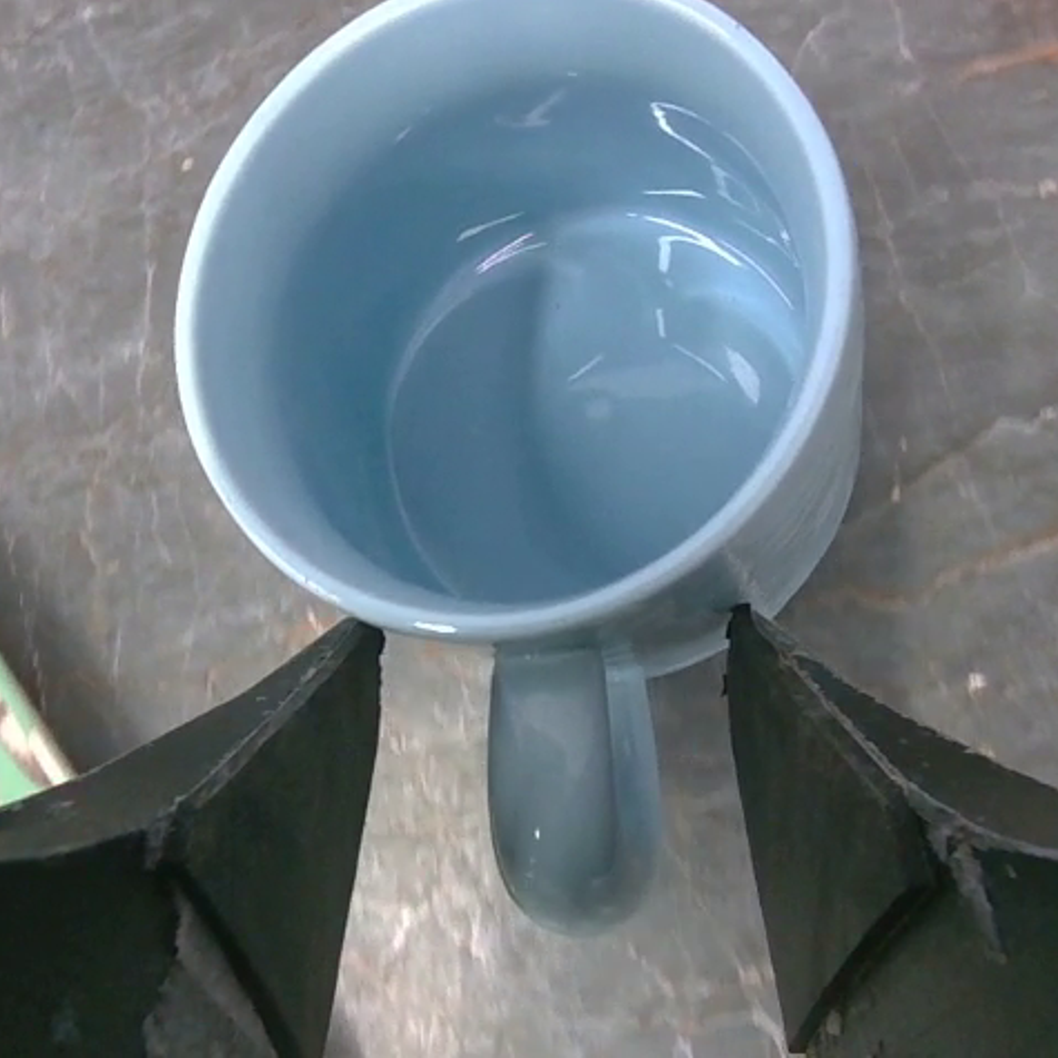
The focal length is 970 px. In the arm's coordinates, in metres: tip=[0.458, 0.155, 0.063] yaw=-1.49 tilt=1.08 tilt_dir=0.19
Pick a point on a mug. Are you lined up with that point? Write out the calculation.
Mug: pixel (517, 317)
Going straight down, the gripper lands at: (553, 634)
Error right in the picture: about -0.011 m
Error up in the picture: about 0.061 m
Picture right, in the arm's axes = (cos(yaw), sin(yaw)) = (cos(-1.49), sin(-1.49)) = (0.081, -0.997)
Picture up, in the arm's axes = (-sin(yaw), cos(yaw)) = (0.997, 0.081)
Move = error right * picture right + error up * picture up = -0.011 * (0.081, -0.997) + 0.061 * (0.997, 0.081) = (0.060, 0.016) m
Target = tip + move = (0.458, 0.155) + (0.060, 0.016) = (0.518, 0.171) m
Distance to move = sqrt(0.060^2 + 0.016^2) = 0.062 m
Lined up (within 0.02 m)? 0.062 >= 0.02, so no
